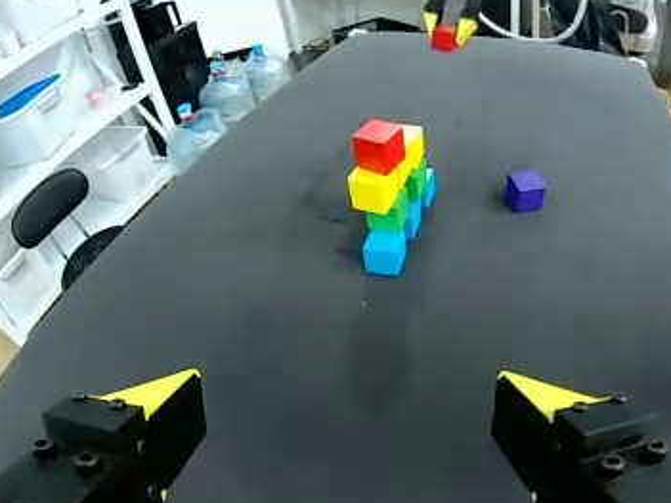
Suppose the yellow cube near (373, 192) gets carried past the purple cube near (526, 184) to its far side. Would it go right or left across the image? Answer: right
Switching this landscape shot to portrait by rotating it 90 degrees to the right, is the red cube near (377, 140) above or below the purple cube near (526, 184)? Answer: above
